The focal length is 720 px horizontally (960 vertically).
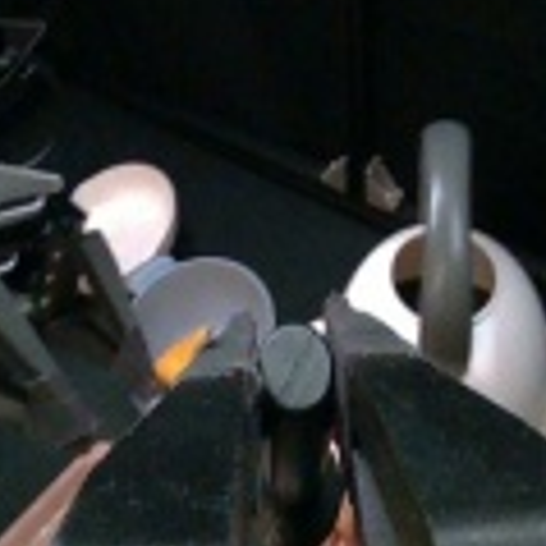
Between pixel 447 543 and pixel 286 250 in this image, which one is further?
pixel 286 250

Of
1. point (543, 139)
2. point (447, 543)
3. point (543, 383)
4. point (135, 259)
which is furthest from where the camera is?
point (135, 259)

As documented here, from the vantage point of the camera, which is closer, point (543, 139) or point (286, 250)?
point (543, 139)

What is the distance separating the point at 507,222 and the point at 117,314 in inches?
14.05

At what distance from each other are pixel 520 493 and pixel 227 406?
4.0 cm

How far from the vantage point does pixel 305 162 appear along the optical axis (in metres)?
0.71

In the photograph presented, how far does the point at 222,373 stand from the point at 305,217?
1.935 ft

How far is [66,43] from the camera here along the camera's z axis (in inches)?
33.97

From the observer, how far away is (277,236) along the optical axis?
0.69 m

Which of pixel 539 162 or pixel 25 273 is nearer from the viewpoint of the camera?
pixel 25 273

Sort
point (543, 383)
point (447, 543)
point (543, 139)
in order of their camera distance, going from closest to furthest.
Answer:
point (447, 543), point (543, 383), point (543, 139)

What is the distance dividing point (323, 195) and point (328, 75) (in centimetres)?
9.2

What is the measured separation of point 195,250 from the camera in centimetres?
69.0

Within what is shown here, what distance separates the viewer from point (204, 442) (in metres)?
0.09

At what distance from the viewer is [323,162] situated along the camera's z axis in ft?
2.29

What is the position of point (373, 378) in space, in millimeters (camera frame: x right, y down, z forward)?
(15, 12, 107)

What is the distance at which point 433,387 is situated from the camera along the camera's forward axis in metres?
0.10

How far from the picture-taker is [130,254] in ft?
2.19

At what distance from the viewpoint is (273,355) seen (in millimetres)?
122

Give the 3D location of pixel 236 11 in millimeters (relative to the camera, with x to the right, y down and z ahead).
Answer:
(-35, -185, 675)

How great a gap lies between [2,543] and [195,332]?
189 mm

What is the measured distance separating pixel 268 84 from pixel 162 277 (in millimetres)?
194

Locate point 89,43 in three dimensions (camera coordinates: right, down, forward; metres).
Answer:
(-0.215, -0.202, 0.837)
